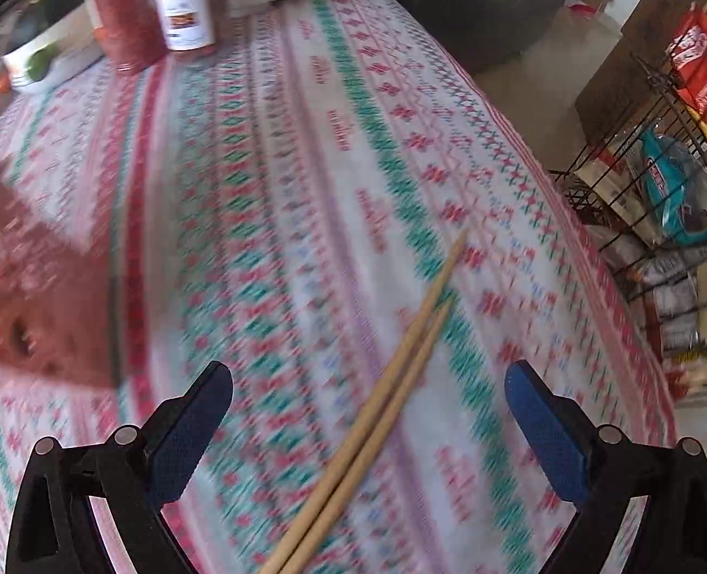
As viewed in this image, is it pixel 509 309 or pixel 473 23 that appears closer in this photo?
pixel 509 309

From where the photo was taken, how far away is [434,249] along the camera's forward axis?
0.18 meters

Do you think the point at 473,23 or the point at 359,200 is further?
the point at 473,23

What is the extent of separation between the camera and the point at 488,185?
0.20m

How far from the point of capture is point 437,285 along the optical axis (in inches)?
6.71

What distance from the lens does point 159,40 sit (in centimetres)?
20.1

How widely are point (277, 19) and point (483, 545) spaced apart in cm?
43.2

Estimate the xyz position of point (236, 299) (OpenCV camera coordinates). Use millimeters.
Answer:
(-58, 6, 160)

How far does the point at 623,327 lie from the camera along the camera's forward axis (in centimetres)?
16.7

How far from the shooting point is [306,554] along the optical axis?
11.6 cm

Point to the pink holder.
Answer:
[37, 309]

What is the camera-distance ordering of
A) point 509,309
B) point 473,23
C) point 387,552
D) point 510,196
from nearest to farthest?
1. point 387,552
2. point 509,309
3. point 510,196
4. point 473,23

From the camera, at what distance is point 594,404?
0.15 metres

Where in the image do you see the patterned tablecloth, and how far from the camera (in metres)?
(283, 188), 0.183 metres

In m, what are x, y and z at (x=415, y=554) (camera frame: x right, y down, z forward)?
(0.027, 0.127, 0.120)

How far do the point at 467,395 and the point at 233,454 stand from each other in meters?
0.11

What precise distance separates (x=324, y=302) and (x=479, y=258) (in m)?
0.09

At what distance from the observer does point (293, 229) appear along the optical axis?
0.575 ft

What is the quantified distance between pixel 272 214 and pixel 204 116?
103 mm
